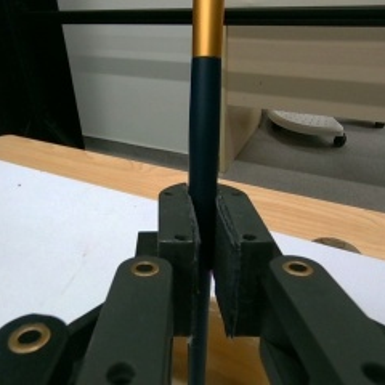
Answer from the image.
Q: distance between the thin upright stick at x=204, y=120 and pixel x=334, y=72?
approximately 128.9 cm
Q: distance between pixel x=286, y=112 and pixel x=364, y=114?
approximately 65.6 cm
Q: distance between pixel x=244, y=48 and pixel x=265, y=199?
approximately 105.3 cm
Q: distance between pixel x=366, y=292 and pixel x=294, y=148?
approximately 159.5 cm
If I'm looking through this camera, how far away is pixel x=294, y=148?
approximately 178.6 cm
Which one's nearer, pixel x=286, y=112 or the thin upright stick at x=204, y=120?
the thin upright stick at x=204, y=120
